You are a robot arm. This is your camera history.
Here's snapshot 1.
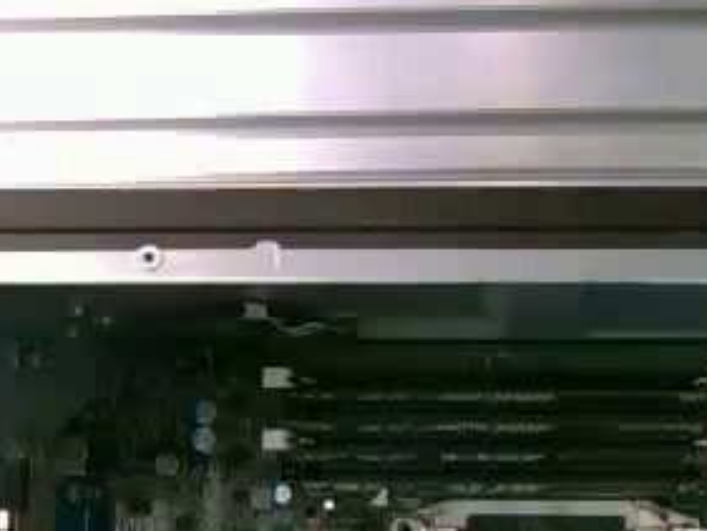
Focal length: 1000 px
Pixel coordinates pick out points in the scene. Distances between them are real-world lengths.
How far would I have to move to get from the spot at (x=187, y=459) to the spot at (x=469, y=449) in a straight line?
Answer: around 96 mm
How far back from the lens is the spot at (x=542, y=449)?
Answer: around 324 mm
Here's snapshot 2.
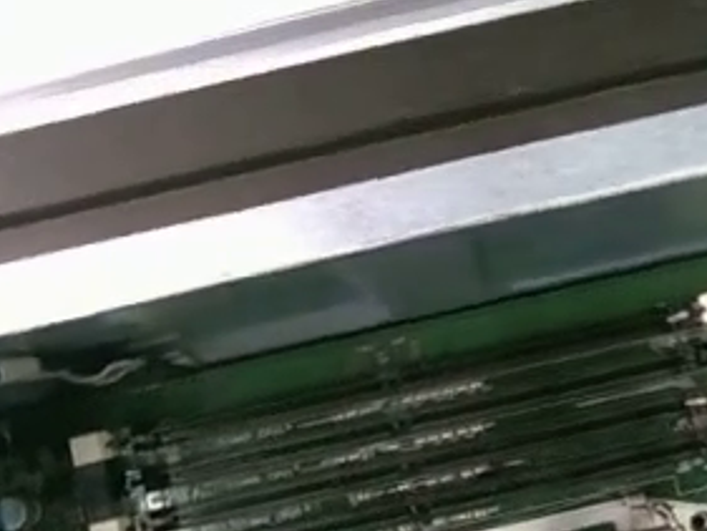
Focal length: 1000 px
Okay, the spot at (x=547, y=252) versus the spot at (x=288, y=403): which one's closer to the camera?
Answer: the spot at (x=547, y=252)
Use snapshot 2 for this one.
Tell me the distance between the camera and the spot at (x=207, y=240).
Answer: around 98 mm
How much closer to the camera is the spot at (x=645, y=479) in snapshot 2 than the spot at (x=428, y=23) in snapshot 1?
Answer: 152 mm
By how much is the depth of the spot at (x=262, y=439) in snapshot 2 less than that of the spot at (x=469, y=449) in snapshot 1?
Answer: 85 mm
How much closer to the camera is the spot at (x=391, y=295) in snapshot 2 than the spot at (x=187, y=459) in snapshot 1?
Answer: 129 mm
